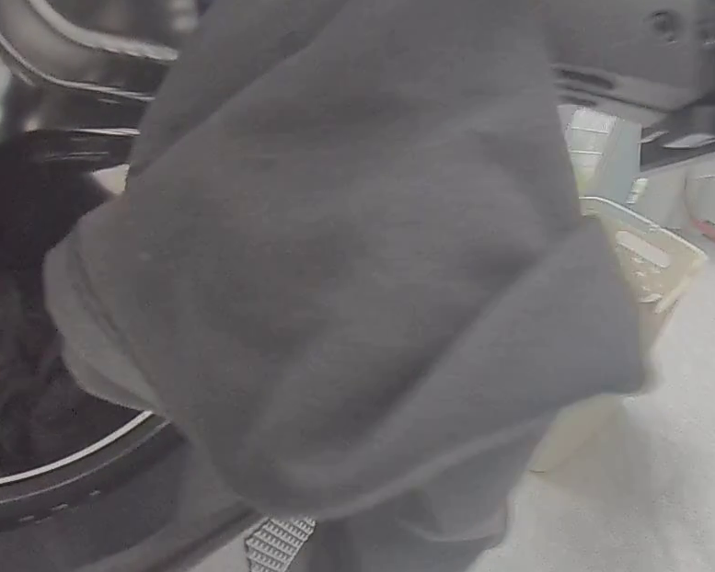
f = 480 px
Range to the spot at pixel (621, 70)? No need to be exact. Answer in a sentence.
In camera coordinates, the spot at pixel (621, 70) has a depth of 3 inches.
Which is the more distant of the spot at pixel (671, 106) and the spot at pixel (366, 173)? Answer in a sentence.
Of the spot at pixel (671, 106) and the spot at pixel (366, 173), the one with the larger depth is the spot at pixel (671, 106).
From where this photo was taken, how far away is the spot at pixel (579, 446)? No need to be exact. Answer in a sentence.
From the lens, the spot at pixel (579, 446) is about 28 inches away.
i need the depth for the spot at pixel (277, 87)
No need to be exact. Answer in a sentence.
The depth of the spot at pixel (277, 87) is 3 inches.
